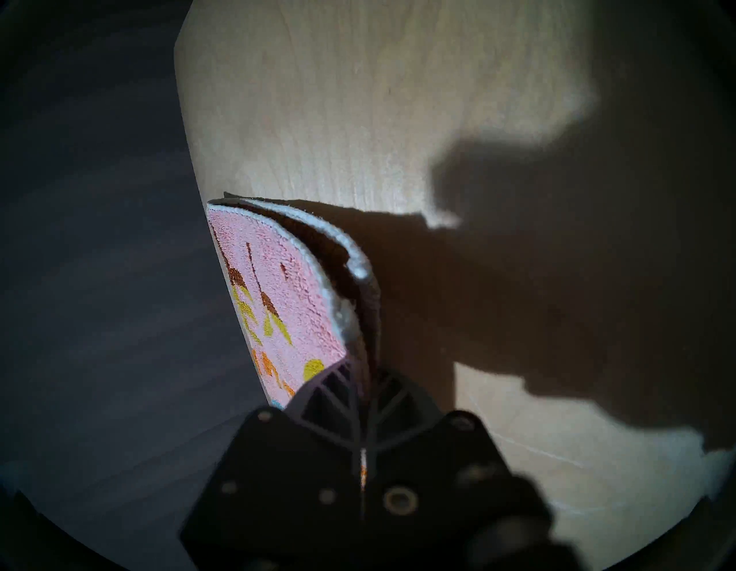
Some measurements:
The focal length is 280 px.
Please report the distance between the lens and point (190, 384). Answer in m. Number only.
0.954
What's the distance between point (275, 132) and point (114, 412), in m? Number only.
1.146
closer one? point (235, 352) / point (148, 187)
point (148, 187)
